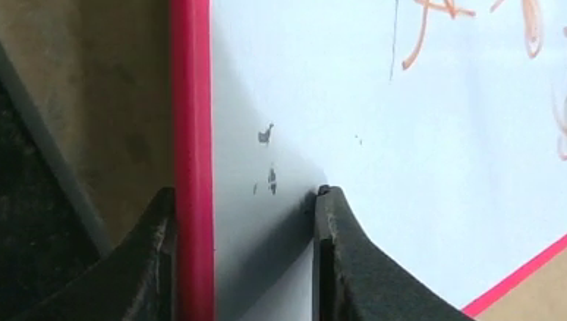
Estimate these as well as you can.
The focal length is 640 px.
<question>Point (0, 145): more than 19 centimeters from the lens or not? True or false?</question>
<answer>false</answer>
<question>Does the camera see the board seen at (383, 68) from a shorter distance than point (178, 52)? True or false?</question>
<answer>false</answer>
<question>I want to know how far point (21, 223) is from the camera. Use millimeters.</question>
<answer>142 millimeters, roughly.</answer>
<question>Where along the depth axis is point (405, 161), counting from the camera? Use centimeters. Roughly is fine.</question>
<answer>Depth: 19 centimeters.</answer>
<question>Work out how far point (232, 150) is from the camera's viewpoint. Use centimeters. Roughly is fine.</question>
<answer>14 centimeters or so.</answer>
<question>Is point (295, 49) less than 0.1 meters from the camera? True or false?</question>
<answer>false</answer>
